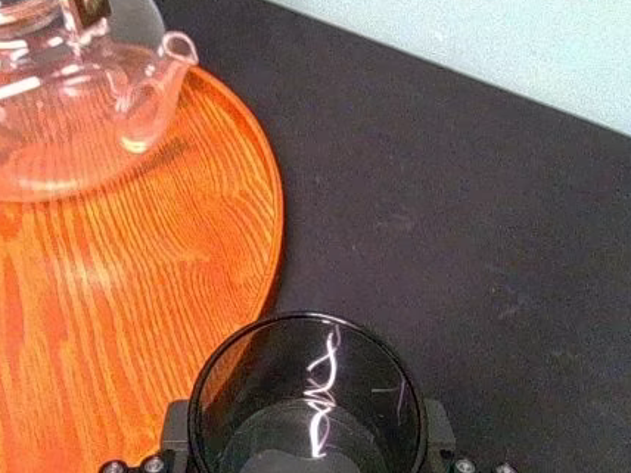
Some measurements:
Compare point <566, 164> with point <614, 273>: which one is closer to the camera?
point <614, 273>
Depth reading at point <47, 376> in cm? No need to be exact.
23
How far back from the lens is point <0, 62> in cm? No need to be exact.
25
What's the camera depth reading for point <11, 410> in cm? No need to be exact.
22
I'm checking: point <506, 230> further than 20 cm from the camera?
yes
